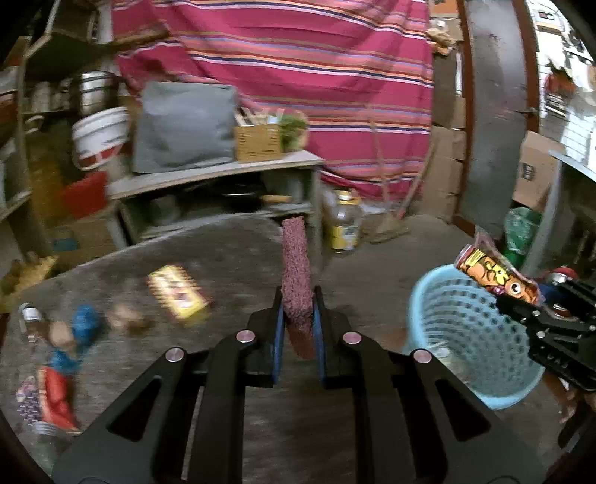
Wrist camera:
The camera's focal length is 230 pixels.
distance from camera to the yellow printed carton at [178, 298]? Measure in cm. 26.9 centimetres
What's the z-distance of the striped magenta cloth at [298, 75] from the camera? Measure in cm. 93.0 centimetres
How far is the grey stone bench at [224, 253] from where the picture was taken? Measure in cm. 38.1 centimetres
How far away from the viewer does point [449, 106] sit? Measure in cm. 114.7 centimetres
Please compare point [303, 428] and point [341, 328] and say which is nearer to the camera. point [341, 328]
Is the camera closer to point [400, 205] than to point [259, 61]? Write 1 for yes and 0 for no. 0
